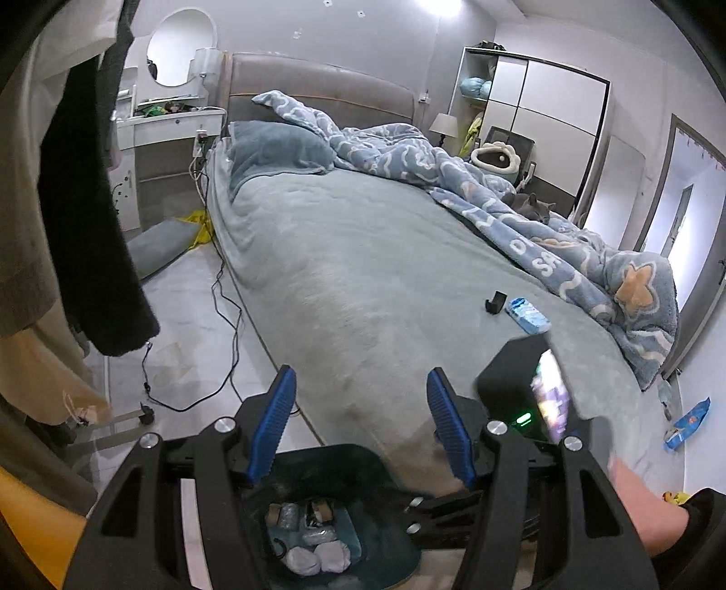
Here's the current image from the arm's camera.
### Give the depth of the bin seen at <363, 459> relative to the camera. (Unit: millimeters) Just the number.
354

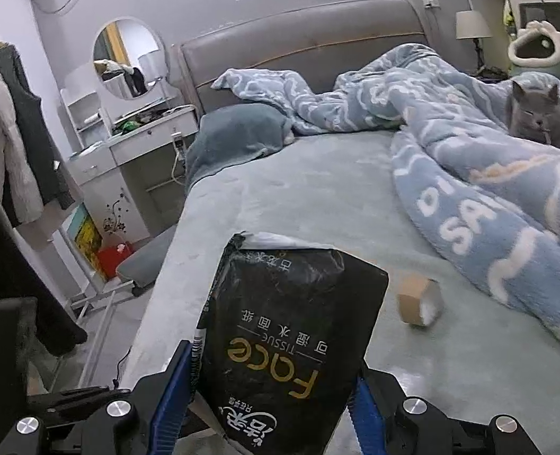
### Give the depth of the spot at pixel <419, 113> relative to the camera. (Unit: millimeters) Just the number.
563

